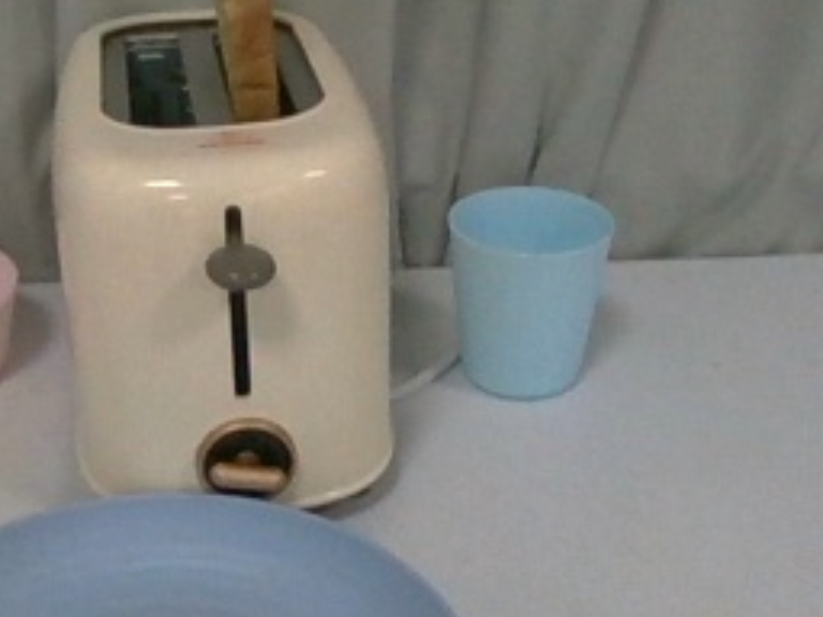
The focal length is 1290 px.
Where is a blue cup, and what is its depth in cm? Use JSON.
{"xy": [506, 355], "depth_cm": 60.0}
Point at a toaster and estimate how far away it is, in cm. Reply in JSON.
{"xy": [223, 242], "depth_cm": 46.4}
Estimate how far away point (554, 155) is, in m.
0.688
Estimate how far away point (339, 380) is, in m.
0.501
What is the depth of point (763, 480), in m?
0.557
